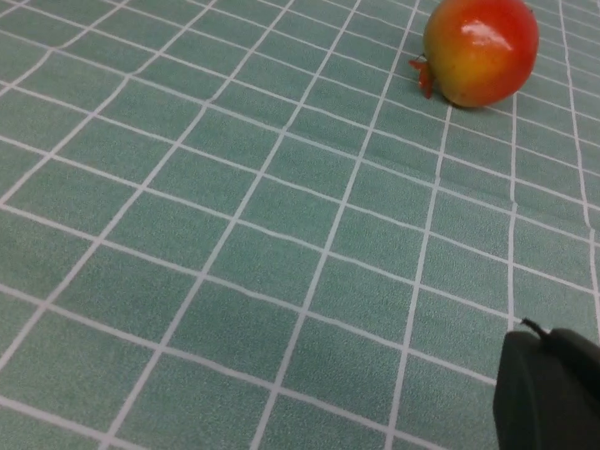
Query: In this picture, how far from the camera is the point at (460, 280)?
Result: 11.2 inches
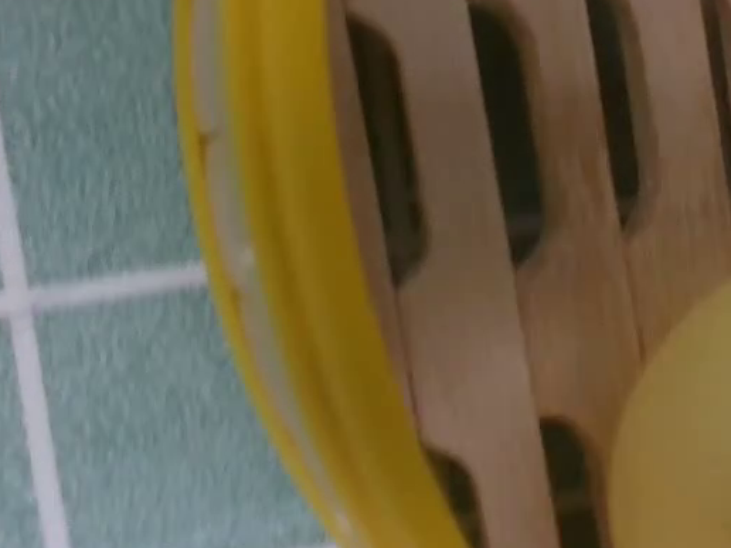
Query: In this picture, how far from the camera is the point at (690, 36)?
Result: 5.6 inches
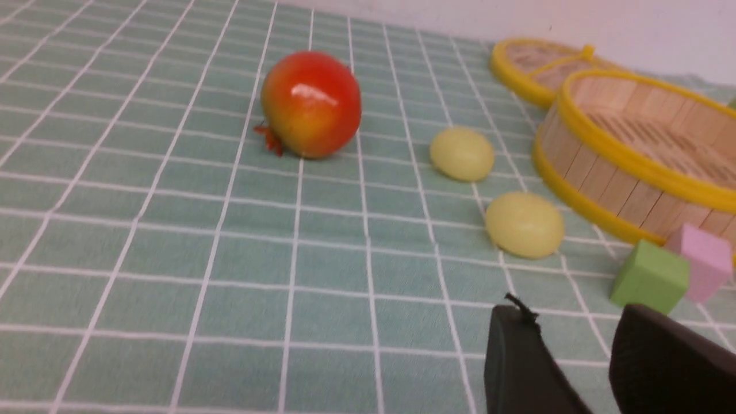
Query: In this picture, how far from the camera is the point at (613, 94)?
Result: 21.5 inches
